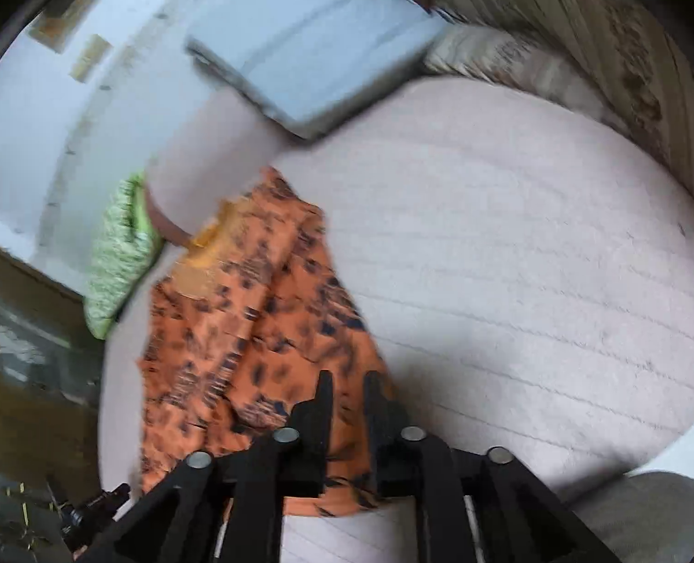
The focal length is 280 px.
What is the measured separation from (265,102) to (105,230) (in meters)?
0.65

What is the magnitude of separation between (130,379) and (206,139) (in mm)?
606

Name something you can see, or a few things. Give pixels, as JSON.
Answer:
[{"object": "pale blue cushion", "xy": [311, 51]}]

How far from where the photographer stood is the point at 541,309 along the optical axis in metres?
0.16

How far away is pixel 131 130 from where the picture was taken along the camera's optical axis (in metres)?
0.66

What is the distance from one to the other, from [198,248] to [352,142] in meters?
0.35

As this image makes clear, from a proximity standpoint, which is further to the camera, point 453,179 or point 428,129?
point 428,129

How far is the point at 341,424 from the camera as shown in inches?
7.36

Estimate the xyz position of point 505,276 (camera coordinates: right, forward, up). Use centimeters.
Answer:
(11.5, 18.3, 0.5)

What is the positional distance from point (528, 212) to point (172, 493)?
0.27 m

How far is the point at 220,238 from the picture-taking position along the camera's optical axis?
0.47 metres

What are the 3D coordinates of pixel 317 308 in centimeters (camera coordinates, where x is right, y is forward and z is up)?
(-2.7, 25.5, -2.5)

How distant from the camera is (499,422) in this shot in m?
0.14

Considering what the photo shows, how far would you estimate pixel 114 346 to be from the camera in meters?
0.71

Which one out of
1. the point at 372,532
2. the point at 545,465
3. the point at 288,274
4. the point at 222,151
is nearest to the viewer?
the point at 545,465

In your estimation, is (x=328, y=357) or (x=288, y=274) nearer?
(x=328, y=357)

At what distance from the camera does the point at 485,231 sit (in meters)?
0.21

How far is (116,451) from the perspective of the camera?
0.41 metres
